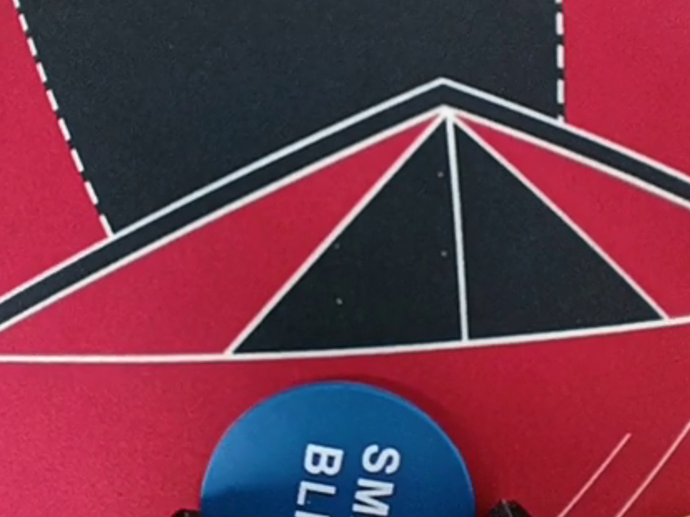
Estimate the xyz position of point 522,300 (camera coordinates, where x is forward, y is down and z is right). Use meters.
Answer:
(0.100, 0.008, 0.032)

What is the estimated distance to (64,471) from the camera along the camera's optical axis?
0.097m

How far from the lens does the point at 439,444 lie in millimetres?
93

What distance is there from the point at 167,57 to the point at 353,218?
0.049m

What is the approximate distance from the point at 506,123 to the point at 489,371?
46mm

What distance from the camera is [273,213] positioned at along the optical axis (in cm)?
10.2

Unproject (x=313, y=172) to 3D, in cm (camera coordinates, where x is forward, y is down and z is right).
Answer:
(10.2, -1.5, -0.6)

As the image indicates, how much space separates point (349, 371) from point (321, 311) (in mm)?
12

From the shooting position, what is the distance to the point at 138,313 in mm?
100

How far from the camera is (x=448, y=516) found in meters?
0.092

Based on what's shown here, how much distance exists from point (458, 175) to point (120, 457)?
0.081 metres

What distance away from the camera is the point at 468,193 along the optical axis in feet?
0.333

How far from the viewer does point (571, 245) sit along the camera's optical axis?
10.0cm

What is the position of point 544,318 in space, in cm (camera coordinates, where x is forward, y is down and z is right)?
(9.9, 1.1, 3.6)

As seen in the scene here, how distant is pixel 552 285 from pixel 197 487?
0.075 meters

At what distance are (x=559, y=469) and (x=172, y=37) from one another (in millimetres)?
112

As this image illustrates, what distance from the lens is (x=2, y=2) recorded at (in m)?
0.107

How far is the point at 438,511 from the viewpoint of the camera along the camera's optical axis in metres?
0.092
